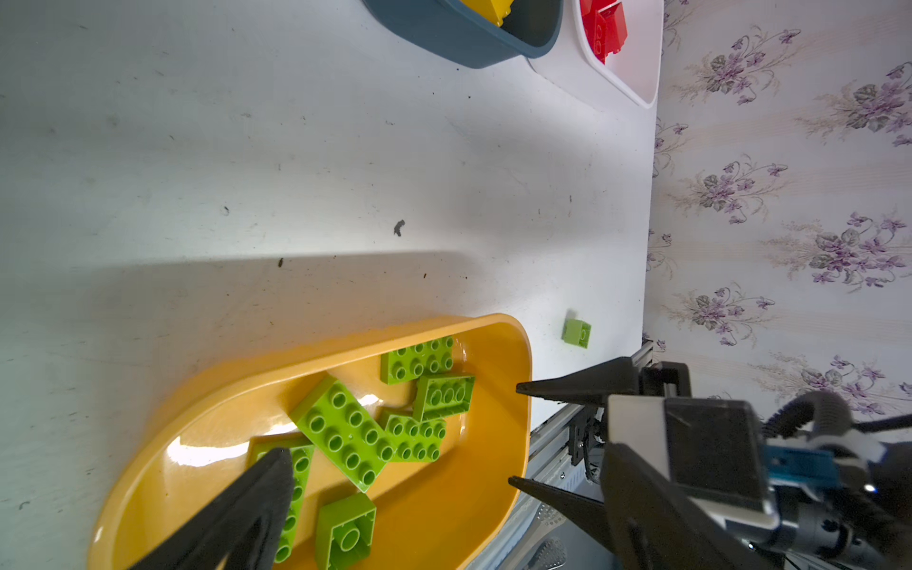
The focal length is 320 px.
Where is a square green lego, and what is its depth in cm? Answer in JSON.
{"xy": [330, 416], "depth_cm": 19.3}
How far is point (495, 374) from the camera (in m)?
0.277
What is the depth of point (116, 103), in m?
0.135
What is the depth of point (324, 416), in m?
0.187
